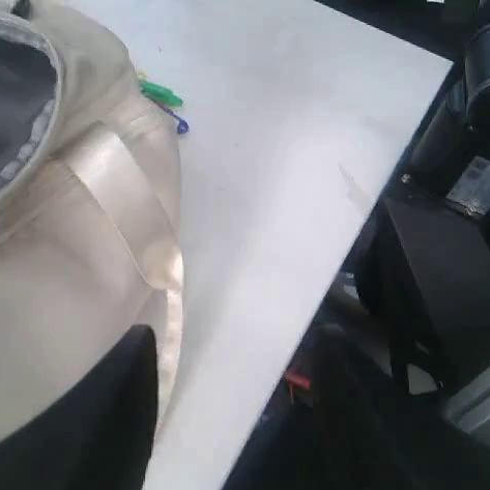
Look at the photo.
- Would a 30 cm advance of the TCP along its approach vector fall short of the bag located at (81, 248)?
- No.
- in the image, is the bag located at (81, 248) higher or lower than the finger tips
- Higher.
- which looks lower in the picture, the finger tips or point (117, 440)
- Point (117, 440).
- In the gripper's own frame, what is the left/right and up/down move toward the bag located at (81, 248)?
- 0.088 m left, 0.045 m down.
